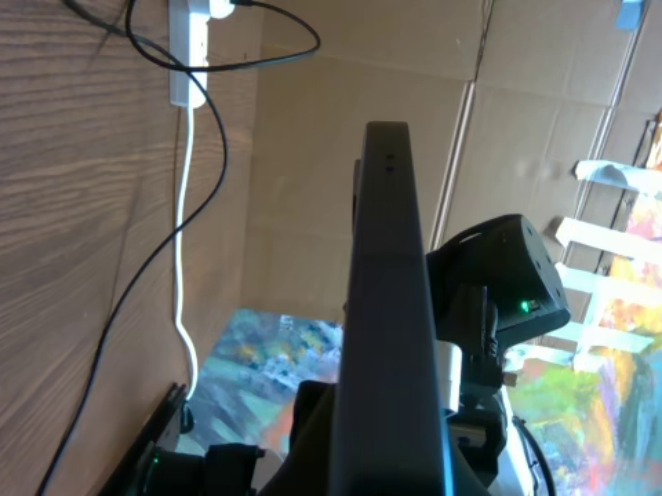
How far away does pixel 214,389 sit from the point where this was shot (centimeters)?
Around 119.9 cm

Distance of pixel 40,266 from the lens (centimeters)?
Around 35.5 cm

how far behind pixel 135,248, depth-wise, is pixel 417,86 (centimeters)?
Around 42.0 cm

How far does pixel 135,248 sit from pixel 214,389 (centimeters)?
Around 79.1 cm

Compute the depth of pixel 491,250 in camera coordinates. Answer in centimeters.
Around 24.2 cm

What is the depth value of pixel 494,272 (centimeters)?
Around 23.9 cm

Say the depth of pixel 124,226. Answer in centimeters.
Around 47.5 cm

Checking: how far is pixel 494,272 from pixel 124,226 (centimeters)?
Around 38.3 cm

